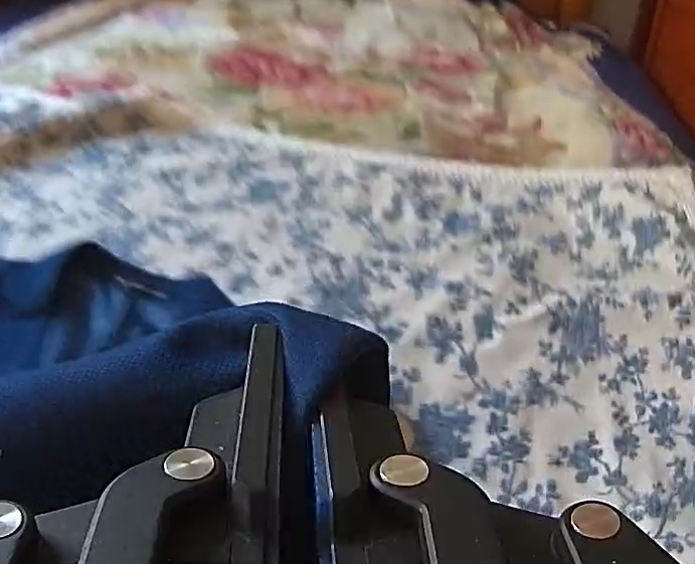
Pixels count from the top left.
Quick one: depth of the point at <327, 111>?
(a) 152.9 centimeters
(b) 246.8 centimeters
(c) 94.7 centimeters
c
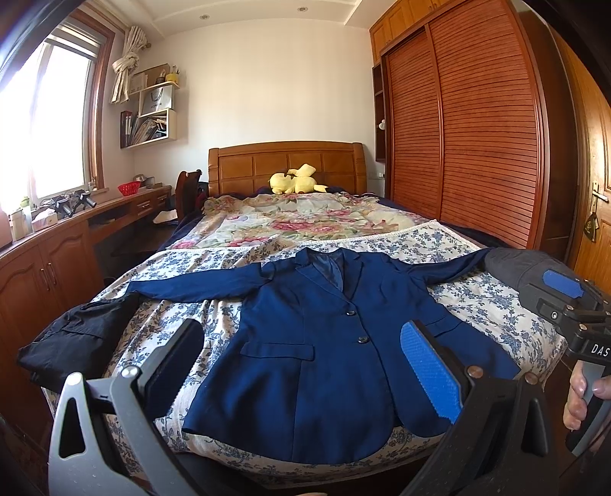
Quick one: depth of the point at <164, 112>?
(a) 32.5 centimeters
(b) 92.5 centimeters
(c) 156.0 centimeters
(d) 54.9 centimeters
c
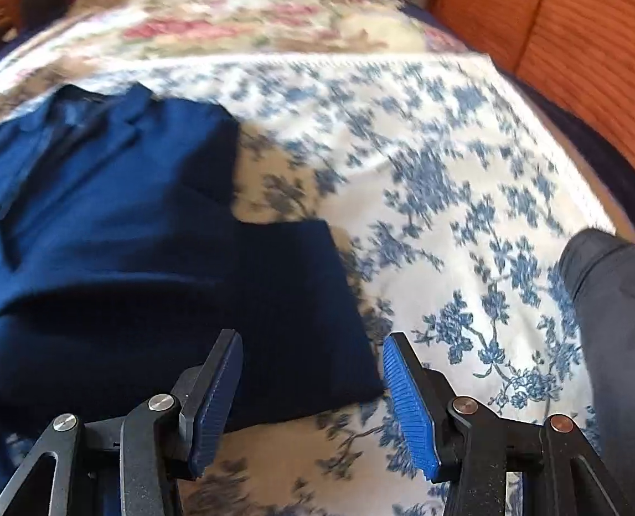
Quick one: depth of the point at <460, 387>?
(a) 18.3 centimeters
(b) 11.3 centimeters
a
